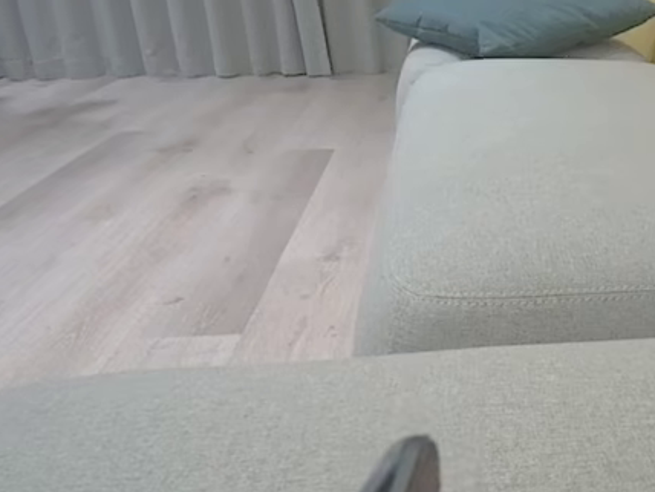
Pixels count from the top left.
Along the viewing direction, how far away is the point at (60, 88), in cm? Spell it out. three hundred seventy-five centimetres
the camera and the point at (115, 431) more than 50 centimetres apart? no
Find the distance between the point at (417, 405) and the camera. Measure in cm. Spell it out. thirty-seven centimetres
